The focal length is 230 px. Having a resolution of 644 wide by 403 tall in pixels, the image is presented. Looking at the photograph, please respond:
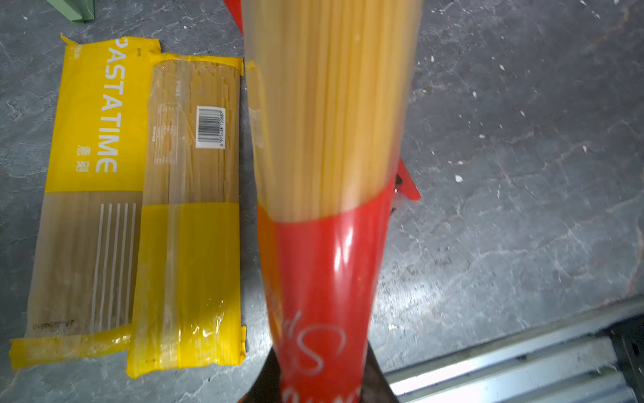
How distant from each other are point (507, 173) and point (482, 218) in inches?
2.30

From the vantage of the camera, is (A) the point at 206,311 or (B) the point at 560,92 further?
(B) the point at 560,92

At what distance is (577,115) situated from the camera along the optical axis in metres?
0.267

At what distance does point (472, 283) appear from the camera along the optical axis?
229 mm

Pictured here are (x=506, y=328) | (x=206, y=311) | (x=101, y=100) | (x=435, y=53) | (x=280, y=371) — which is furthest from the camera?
(x=435, y=53)

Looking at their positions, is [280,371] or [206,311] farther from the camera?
[206,311]

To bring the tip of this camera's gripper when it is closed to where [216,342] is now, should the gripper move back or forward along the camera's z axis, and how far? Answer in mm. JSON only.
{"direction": "forward", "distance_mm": 89}

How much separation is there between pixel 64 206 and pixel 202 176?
111mm

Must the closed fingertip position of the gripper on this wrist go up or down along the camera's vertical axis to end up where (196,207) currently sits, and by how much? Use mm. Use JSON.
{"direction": "up", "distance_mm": 39}

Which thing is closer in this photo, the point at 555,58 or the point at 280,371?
the point at 280,371

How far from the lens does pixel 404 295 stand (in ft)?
0.732

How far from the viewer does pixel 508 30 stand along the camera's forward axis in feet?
0.914

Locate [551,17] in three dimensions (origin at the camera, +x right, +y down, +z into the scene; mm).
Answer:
(294, -209, 286)

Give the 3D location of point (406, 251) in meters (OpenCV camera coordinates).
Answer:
(0.086, 0.055, 0.229)

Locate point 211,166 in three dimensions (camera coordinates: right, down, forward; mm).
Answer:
(-101, -23, 206)

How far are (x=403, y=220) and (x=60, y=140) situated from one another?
0.322 meters

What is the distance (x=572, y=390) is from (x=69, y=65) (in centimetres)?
56.4

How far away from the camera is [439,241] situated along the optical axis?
0.233 m

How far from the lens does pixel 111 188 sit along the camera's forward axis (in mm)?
196

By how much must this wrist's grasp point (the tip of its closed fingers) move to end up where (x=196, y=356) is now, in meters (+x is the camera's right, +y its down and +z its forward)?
(-0.101, 0.072, 0.086)

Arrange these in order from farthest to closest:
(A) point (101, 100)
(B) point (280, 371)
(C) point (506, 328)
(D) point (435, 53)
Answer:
1. (D) point (435, 53)
2. (C) point (506, 328)
3. (A) point (101, 100)
4. (B) point (280, 371)

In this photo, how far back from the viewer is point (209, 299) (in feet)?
0.613

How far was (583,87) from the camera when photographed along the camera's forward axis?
10.76 inches

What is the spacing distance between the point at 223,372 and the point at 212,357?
0.105 ft

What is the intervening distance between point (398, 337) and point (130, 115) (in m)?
0.319

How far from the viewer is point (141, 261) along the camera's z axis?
18.5cm

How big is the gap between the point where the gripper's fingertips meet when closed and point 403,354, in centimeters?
17.1
